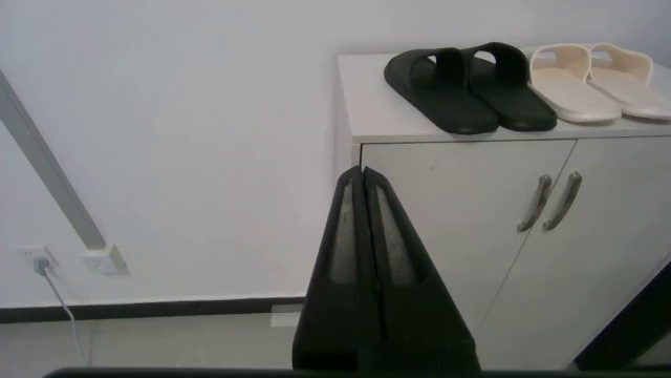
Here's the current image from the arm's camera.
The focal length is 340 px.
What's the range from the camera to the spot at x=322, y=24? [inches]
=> 19.0 in.
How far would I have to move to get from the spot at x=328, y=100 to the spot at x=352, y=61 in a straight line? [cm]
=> I get 8.5 cm.
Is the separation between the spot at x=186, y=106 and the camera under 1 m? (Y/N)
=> Y.
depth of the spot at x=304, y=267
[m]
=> 0.783 m, roughly.
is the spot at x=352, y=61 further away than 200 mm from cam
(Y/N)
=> Y.
